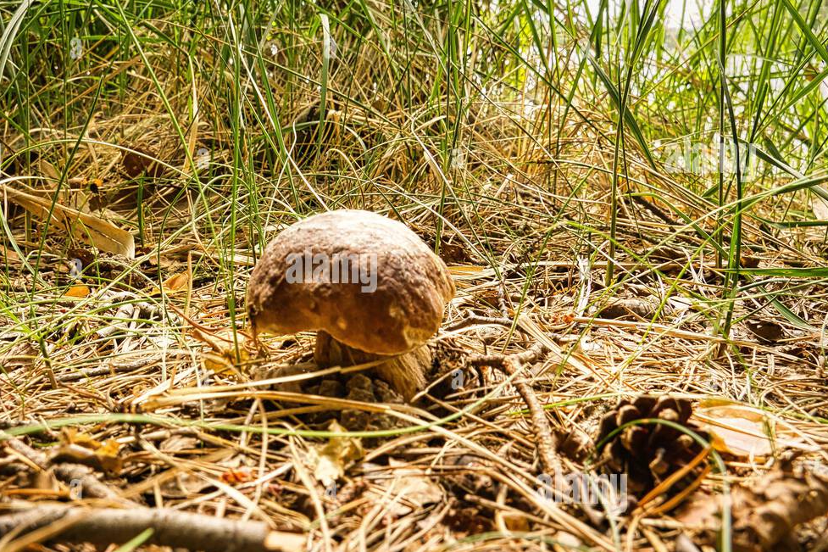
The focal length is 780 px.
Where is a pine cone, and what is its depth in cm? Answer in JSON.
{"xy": [650, 442], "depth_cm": 26.6}
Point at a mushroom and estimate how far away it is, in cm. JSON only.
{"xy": [353, 294], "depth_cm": 29.5}
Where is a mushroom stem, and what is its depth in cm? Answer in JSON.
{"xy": [383, 367], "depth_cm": 32.5}
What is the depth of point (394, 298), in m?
0.29
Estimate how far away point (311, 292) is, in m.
0.30
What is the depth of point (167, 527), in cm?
21.6
